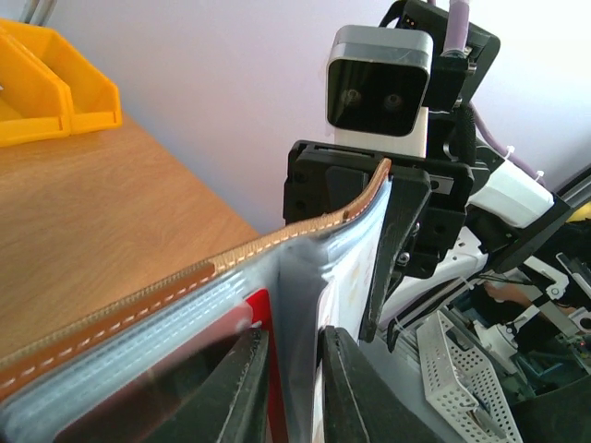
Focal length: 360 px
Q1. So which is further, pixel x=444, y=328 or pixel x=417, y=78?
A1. pixel x=444, y=328

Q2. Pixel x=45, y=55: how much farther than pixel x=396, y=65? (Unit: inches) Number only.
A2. 18.1

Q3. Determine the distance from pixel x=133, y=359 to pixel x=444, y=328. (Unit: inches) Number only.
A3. 40.6

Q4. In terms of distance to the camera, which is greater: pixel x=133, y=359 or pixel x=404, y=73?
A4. pixel x=404, y=73

